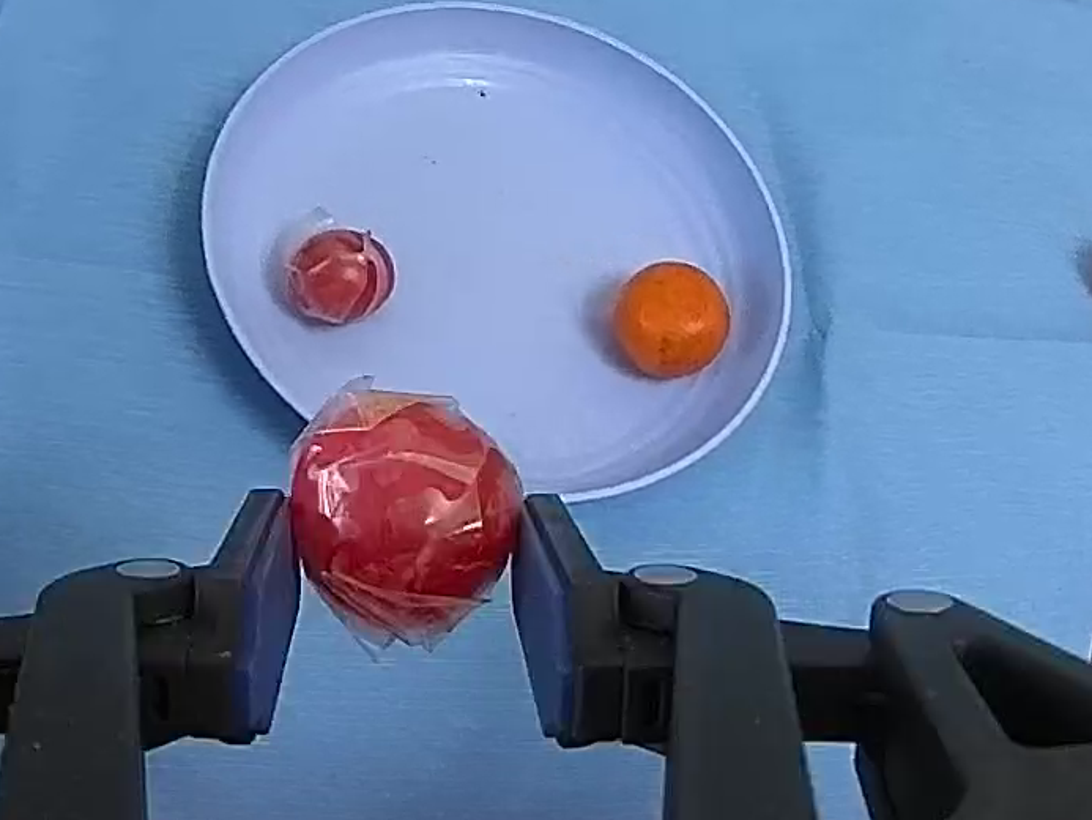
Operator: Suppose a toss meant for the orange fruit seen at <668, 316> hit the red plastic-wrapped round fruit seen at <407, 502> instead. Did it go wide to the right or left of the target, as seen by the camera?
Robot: Left
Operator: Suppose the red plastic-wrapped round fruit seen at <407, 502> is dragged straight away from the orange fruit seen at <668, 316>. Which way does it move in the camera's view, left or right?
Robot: Left
